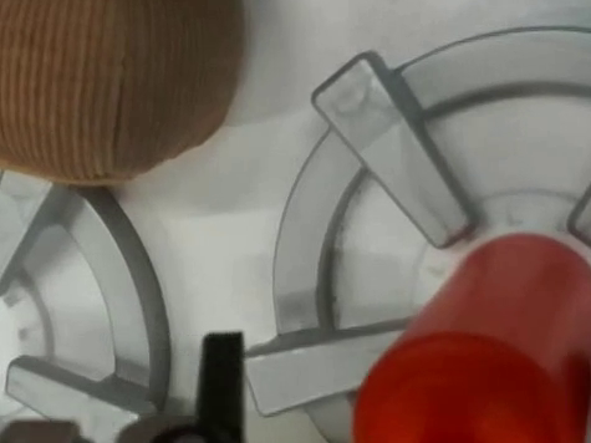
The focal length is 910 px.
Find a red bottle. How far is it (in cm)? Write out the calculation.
Position in the image: (470, 424)
Edge pixels: (373, 367), (589, 403)
Apparent size = sqrt((589 - 373)^2 + (403 - 367)^2) = 219 px
Actual size: about 3.5 cm
Distance = focal length * actual size / apparent size = 910 * 3.5 / 219 = 14.5 cm
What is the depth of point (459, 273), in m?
0.19
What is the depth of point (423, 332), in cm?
14.7
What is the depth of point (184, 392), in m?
0.28
